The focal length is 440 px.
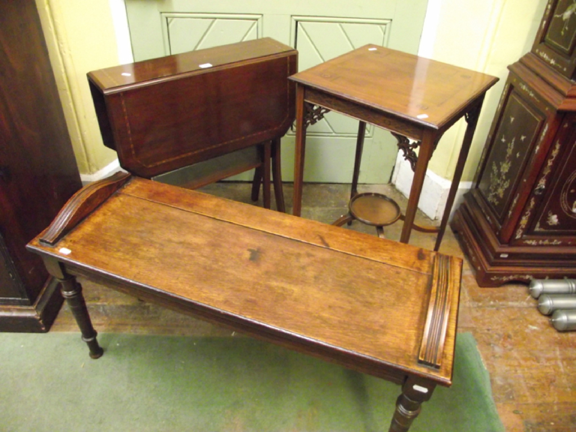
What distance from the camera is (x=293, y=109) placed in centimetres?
198

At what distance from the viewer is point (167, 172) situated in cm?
188

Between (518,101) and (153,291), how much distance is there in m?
1.61

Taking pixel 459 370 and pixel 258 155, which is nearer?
pixel 459 370

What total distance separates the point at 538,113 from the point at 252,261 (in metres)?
1.25

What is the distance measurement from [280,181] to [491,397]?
51.2 inches

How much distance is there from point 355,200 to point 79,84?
1395 mm

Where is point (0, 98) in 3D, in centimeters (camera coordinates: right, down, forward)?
(-97, -40, 149)

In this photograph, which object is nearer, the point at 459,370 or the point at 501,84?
the point at 459,370

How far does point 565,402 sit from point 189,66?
1884 millimetres

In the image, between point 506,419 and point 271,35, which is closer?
point 506,419

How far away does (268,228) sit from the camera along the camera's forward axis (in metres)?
1.47

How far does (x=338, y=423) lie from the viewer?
1.52m

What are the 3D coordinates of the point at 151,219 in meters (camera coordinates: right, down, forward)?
(-0.46, 0.01, 1.49)

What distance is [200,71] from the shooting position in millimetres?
1664

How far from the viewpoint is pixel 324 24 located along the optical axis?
217 cm

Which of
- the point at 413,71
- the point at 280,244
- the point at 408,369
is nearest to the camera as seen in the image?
the point at 408,369

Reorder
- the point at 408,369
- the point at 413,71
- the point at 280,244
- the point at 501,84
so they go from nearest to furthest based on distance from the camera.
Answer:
1. the point at 408,369
2. the point at 280,244
3. the point at 413,71
4. the point at 501,84

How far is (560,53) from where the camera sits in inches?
63.5

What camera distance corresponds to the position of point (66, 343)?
1.76 m

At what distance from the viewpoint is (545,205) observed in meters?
1.83

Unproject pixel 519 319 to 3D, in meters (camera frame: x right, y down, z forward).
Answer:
(1.01, 0.45, 1.91)

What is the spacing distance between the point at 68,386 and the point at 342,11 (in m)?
2.01
